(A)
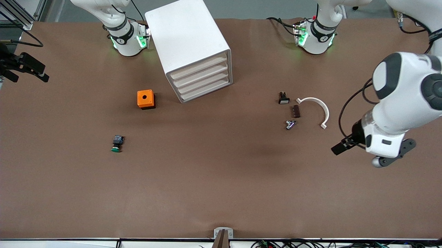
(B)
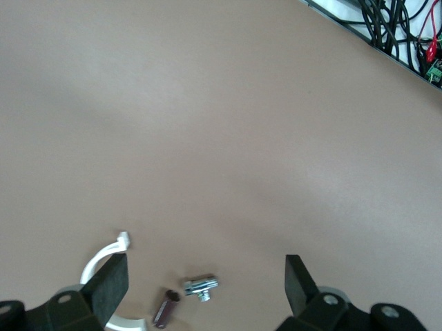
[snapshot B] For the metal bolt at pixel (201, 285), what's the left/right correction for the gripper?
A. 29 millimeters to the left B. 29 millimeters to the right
A
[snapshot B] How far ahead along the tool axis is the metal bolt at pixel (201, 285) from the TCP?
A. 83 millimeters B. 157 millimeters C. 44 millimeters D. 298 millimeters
D
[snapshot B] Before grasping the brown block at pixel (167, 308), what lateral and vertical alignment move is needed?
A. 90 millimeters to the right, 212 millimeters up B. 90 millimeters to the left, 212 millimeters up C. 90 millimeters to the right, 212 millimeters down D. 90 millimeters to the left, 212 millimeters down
D
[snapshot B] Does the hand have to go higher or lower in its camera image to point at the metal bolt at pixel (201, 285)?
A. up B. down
B
